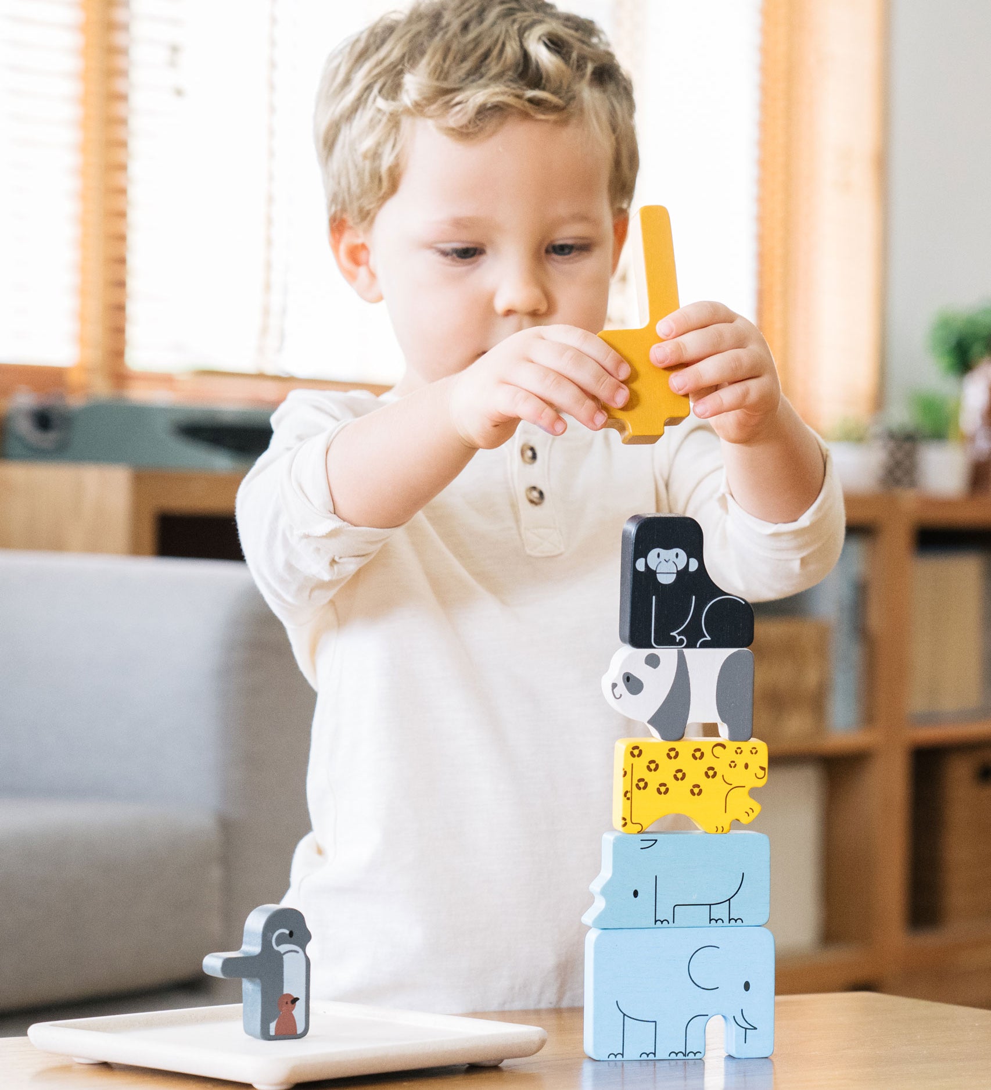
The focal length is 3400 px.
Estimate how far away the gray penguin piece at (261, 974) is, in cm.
142.5
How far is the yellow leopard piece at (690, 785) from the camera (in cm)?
146.3
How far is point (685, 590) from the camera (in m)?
1.465
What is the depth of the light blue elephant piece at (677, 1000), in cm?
144.5
